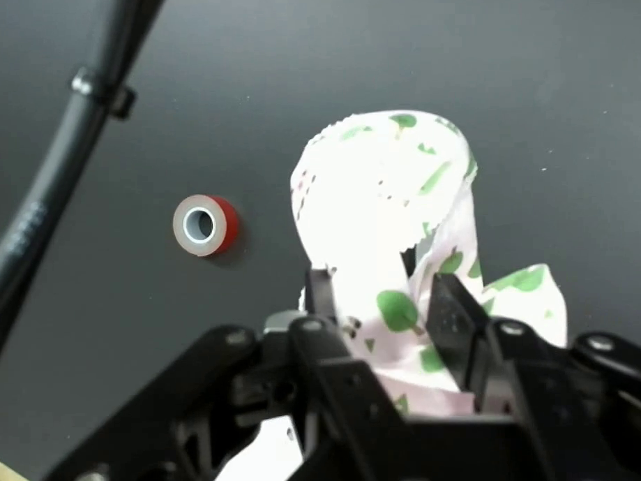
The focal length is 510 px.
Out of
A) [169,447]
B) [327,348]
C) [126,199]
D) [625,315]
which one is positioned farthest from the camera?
[126,199]

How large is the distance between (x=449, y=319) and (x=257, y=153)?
315mm

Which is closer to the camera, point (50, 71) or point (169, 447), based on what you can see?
point (169, 447)

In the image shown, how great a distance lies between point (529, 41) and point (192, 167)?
0.288m

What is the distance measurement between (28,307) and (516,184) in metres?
0.491

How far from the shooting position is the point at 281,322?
5.37 inches

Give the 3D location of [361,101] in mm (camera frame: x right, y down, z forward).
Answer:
(32, -111, 412)

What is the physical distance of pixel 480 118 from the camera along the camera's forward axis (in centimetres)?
38.9

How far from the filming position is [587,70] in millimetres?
368

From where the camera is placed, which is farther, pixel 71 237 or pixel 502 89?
pixel 71 237

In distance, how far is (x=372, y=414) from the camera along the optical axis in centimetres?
8.8

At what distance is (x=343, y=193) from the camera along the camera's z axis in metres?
0.170

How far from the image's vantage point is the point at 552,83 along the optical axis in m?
0.374

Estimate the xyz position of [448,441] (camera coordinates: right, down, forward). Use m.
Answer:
(0.022, 0.035, 0.091)

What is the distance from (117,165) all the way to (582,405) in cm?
46.7

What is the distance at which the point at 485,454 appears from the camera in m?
0.089

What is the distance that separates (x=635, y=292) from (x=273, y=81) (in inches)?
12.44

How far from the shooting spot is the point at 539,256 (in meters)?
0.387

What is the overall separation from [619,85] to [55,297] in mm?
530

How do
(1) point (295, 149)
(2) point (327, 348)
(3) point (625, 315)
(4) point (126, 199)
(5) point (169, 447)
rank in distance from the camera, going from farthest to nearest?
1. (4) point (126, 199)
2. (1) point (295, 149)
3. (3) point (625, 315)
4. (2) point (327, 348)
5. (5) point (169, 447)

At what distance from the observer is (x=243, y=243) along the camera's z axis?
17.81 inches

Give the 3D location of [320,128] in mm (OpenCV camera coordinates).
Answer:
(-1, -93, 423)

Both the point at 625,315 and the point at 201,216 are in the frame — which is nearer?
the point at 625,315
